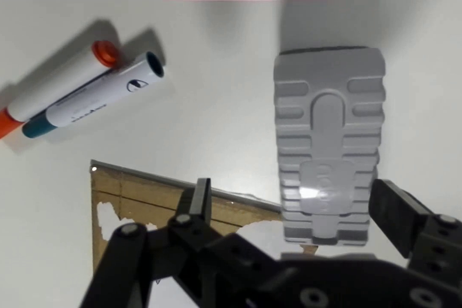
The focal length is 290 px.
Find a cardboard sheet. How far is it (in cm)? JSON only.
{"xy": [138, 193], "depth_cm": 25.6}
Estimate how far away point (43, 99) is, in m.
0.202
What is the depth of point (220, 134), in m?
0.221
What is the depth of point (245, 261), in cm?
8.7
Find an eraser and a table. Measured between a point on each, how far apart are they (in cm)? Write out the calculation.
Eraser: pixel (327, 140), depth ≈ 15.9 cm
Table: pixel (443, 107), depth ≈ 19.6 cm
Offset across the image ≈ 9.3 cm
Depth offset = 19.6 - 15.9 = 3.7 cm
Distance = √(offset across the image² + depth offset²) = √(9.3² + 3.7²) = 10.0 cm
